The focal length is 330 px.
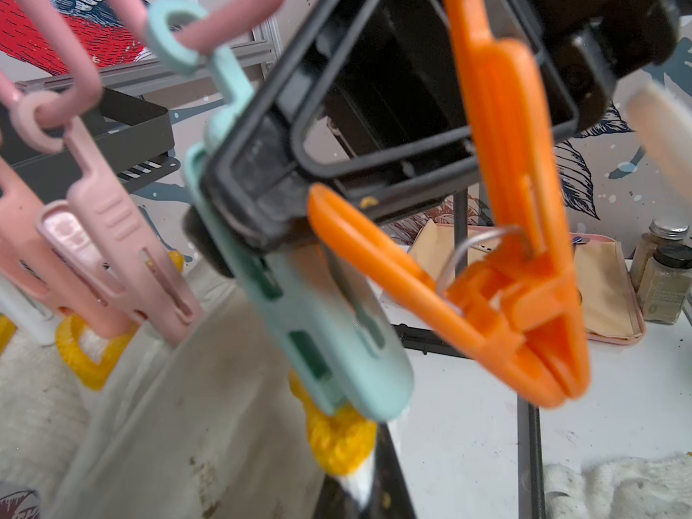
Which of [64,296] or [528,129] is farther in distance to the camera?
[64,296]

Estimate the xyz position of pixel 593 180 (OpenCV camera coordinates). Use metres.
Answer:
(0.472, -0.141, 0.615)

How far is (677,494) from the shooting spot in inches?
12.79

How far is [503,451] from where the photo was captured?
389 mm

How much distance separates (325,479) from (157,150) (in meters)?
0.37

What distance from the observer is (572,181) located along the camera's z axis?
62.9 cm

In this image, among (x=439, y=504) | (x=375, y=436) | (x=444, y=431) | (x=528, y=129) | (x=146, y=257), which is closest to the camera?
(x=528, y=129)

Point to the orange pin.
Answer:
(516, 271)

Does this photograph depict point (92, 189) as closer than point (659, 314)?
Yes

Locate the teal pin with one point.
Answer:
(321, 344)

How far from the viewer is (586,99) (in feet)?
0.24

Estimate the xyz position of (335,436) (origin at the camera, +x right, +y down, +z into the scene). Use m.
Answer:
(-0.002, 0.033, 0.068)

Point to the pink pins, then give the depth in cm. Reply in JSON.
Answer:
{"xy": [114, 262], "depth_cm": 9.6}

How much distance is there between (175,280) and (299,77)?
3.13 inches

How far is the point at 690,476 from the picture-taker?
13.20 inches

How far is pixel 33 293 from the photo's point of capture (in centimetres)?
11.3

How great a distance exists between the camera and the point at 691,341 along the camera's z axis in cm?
44.5

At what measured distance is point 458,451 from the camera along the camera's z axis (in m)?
0.40

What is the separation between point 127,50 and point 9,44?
0.14 meters
